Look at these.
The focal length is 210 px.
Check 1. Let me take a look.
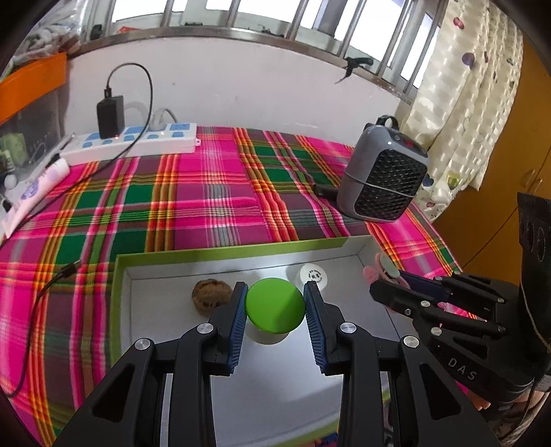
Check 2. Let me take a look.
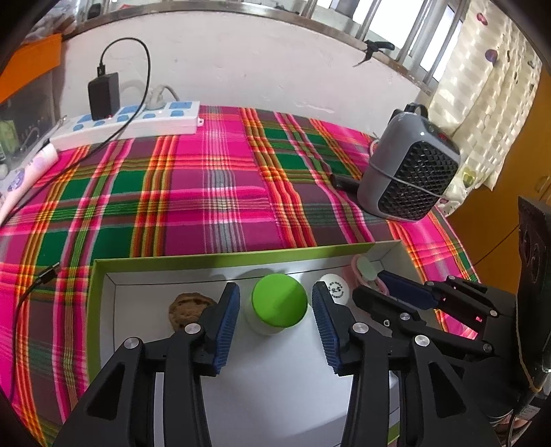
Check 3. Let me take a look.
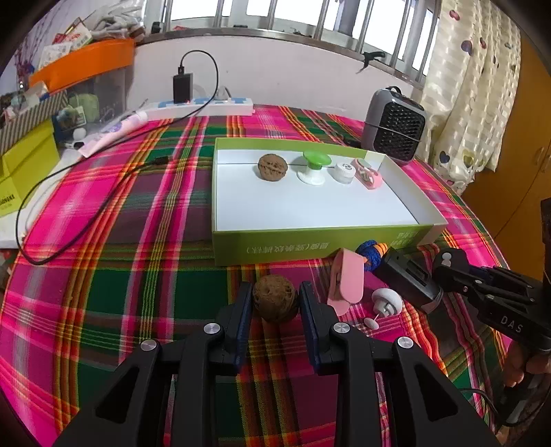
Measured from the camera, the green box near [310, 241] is 5.7 inches away.
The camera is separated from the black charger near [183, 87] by 12.9 inches.
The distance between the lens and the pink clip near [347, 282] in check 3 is 5.1 inches.
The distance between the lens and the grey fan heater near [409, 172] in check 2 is 7.0 inches.
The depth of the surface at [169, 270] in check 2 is 4.6 inches.
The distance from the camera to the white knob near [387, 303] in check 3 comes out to 4.9 inches.
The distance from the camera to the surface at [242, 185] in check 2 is 8.3 inches.
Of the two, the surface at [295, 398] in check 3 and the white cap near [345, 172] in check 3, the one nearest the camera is the surface at [295, 398] in check 3.
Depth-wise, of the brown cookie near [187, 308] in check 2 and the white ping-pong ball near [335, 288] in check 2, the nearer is the brown cookie.
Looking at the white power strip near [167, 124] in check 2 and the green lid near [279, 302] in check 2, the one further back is the white power strip.
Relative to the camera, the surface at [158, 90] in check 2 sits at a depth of 8.8 inches.
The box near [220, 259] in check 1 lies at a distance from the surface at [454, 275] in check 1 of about 7.9 inches.
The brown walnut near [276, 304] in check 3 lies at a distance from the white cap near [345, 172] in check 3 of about 7.6 inches.
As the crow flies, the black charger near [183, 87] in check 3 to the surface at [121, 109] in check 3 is 9.1 inches.
